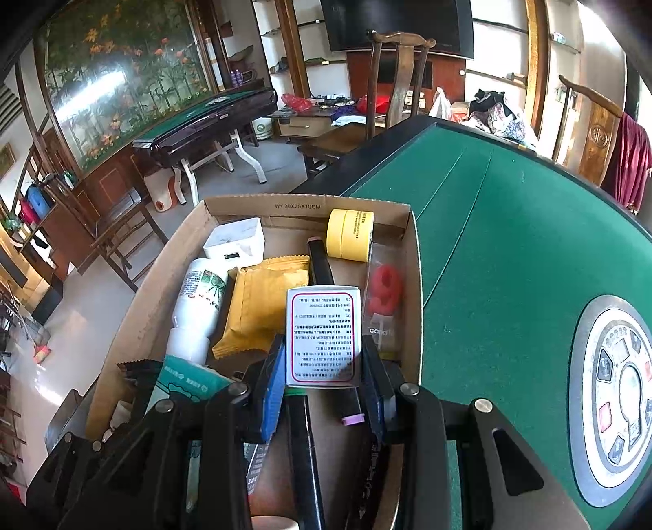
**Question:** How long would a straight line from the cardboard box located at (162, 281) to the green felt table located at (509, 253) be, in m?
**Answer:** 0.327

**Question:** How long would a straight line from the yellow tape roll located at (350, 234) to the wooden chair located at (403, 71) be, in m?
**Answer:** 0.880

**Question:** How long would a straight line from the red candle pack located at (385, 294) to the yellow snack packet located at (265, 306) be, in m?
**Answer:** 0.083

**Question:** How long would a straight line from the white charger block located at (236, 242) to the white bottle located at (197, 306) be, in m?
**Answer:** 0.059

**Question:** How wide is the yellow tape roll, for grasping purposes, in m?
**Answer:** 0.033

**Question:** ok so the small white medicine box located at (323, 336) and the cardboard box located at (162, 281), which one is further away from the camera in this shot
**Answer:** cardboard box

